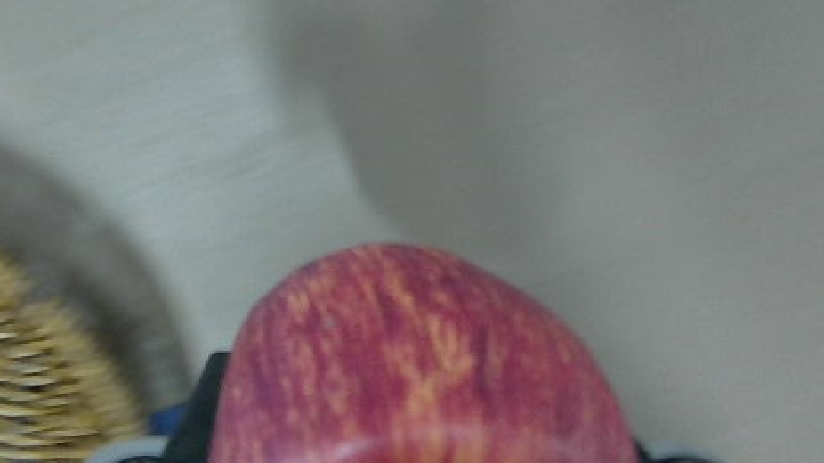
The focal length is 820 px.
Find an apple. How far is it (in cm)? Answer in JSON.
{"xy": [412, 410], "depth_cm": 9.5}
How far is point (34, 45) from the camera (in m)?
0.250
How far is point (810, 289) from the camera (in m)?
0.254
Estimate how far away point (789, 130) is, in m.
0.248
